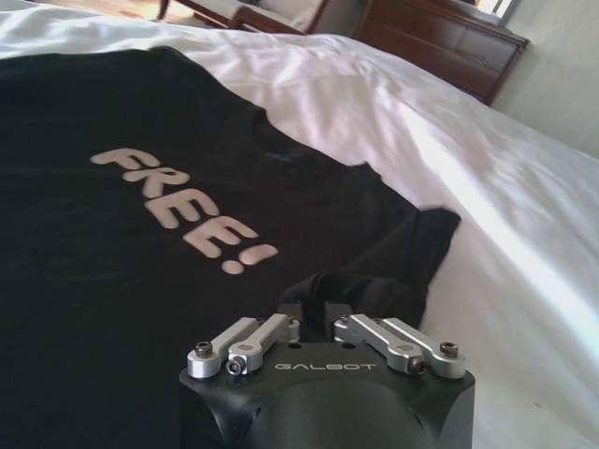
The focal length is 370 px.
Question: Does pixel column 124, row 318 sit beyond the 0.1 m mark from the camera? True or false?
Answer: True.

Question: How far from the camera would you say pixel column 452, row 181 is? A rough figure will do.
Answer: 52 cm.

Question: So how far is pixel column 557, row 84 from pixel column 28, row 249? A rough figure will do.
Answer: 337 cm.

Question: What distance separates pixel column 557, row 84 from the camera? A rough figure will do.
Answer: 266 cm.

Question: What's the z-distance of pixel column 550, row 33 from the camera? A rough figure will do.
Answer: 258 cm.

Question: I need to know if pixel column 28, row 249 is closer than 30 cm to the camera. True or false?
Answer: True.

